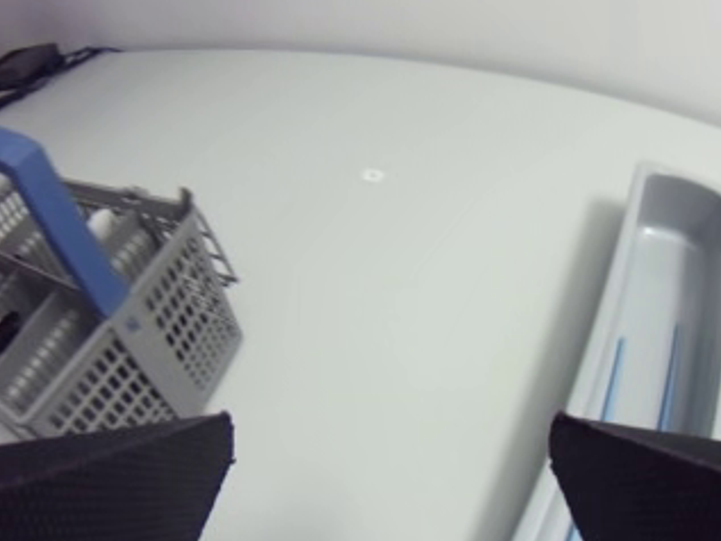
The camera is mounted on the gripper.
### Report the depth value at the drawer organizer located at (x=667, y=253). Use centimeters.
36.5 centimeters.

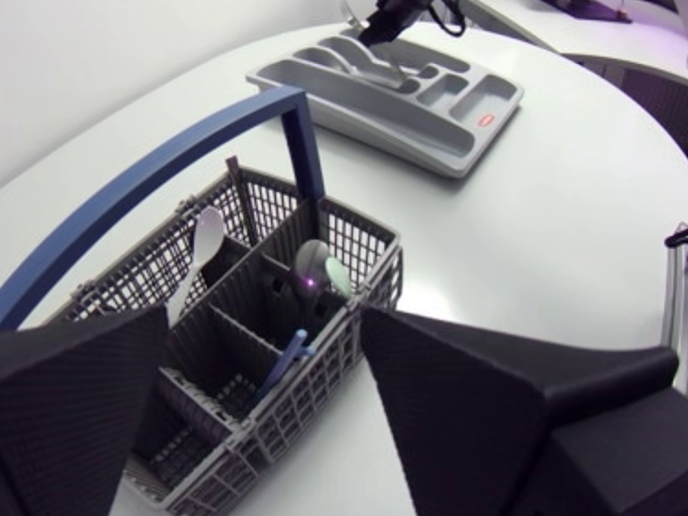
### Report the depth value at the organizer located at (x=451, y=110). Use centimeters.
53.1 centimeters.

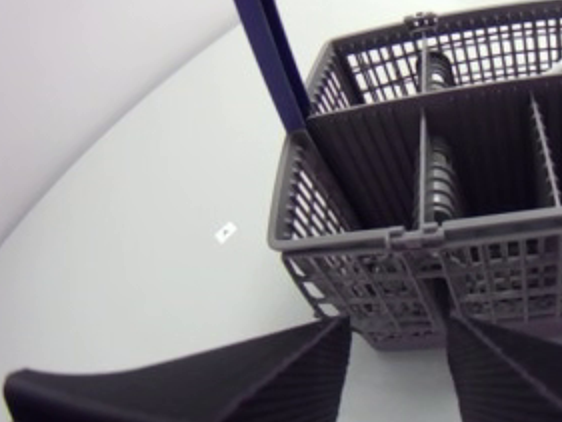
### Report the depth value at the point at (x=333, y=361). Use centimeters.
9.8 centimeters.

